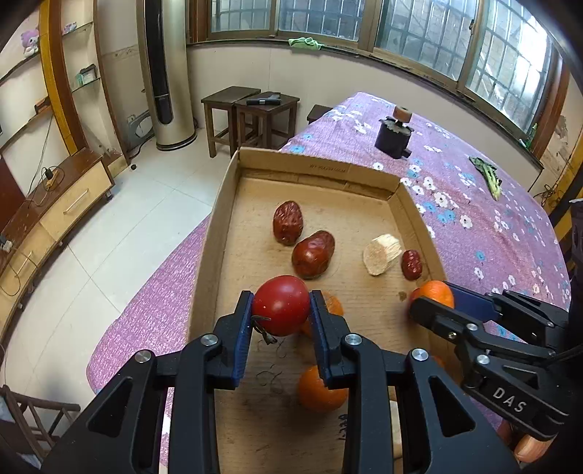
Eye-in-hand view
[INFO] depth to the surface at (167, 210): 49.2 in
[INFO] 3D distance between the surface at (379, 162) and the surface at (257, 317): 12.9 in
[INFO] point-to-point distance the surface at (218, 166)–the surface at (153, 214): 23.0 in
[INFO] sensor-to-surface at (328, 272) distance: 7.5 in
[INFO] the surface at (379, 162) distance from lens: 12.9 in
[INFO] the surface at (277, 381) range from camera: 5.1 in
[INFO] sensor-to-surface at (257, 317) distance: 4.0 in
